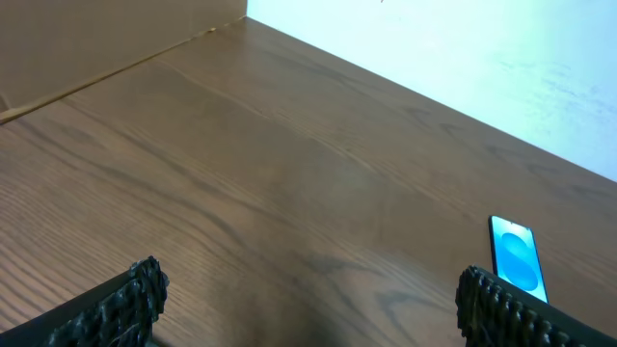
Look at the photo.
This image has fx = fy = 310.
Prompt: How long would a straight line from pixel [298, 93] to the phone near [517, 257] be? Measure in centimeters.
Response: Approximately 49.8 centimeters

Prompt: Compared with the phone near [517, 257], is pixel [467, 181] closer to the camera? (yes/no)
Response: No

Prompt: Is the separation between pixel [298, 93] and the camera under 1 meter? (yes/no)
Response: Yes

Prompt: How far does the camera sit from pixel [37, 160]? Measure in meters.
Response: Approximately 0.422 meters

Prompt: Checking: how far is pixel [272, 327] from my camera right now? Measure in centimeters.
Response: Approximately 34.9 centimeters

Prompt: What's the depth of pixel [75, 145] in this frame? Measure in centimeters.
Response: Approximately 45.2 centimeters

